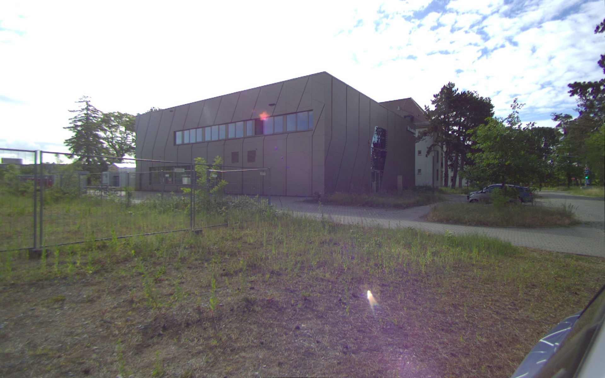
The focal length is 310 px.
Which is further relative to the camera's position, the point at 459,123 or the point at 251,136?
the point at 459,123

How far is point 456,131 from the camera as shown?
193 feet

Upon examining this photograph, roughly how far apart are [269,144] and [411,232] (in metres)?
22.2

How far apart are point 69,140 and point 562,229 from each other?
97.0 metres

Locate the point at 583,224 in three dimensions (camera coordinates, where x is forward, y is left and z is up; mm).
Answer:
(12256, -11158, -1460)

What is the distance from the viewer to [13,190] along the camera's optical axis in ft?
91.0

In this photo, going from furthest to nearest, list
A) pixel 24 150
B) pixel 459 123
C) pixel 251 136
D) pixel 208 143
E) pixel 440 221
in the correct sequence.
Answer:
pixel 459 123, pixel 208 143, pixel 251 136, pixel 440 221, pixel 24 150

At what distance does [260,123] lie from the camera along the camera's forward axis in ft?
112

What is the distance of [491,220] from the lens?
1155cm

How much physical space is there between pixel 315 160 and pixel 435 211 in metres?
14.0

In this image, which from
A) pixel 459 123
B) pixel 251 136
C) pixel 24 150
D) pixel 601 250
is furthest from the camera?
pixel 459 123

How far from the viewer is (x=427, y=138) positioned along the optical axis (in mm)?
54342

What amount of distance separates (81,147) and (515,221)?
283 ft

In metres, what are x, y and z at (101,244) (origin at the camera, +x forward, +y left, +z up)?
(6.89, 4.34, -1.25)

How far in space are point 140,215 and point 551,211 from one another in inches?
663

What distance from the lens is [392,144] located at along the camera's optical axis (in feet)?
126

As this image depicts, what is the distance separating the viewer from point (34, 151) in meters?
6.08

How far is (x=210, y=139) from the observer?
33692mm

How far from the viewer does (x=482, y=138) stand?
16.4 m

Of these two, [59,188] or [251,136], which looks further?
[251,136]

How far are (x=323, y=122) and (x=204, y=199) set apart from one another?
14558mm

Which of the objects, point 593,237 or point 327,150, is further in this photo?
point 327,150

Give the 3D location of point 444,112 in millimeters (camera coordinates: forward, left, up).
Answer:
(50522, -23565, 11282)
